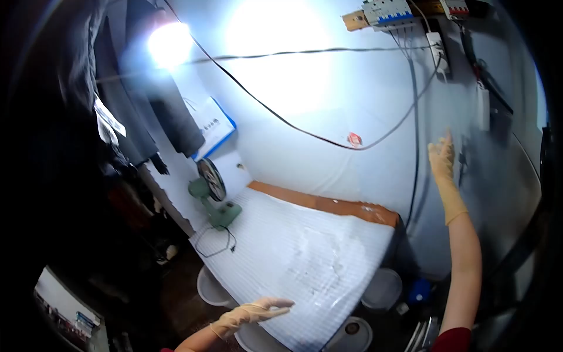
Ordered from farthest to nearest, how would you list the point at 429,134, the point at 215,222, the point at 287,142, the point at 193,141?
1. the point at 215,222
2. the point at 287,142
3. the point at 193,141
4. the point at 429,134

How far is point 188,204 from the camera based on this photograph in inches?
47.74

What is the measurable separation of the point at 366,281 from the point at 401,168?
47.2cm

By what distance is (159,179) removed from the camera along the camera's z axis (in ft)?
3.61

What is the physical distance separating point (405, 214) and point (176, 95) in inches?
45.95

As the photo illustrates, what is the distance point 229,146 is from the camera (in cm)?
139.9

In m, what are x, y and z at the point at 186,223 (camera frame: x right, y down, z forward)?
(-0.748, 0.436, 1.269)

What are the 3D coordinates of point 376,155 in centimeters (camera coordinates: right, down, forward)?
(38.8, -5.3, 65.3)

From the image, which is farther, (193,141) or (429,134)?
(193,141)

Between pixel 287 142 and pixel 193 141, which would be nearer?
pixel 193 141

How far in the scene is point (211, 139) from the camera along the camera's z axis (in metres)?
1.25

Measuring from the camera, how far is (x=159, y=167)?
30.88 inches

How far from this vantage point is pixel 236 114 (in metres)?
1.23

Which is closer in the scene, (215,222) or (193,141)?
(193,141)

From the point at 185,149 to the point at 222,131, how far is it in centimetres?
50.7

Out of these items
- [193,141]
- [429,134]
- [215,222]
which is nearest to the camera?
[429,134]

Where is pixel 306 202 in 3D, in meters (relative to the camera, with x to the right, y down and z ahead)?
(0.184, 0.235, 1.228)

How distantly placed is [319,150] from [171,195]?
108.4 cm

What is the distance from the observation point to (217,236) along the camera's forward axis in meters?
1.15

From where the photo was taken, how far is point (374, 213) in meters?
0.82

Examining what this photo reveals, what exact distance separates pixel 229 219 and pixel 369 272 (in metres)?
0.99

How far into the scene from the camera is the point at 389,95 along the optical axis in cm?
45.9

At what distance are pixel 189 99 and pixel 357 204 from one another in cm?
133.1
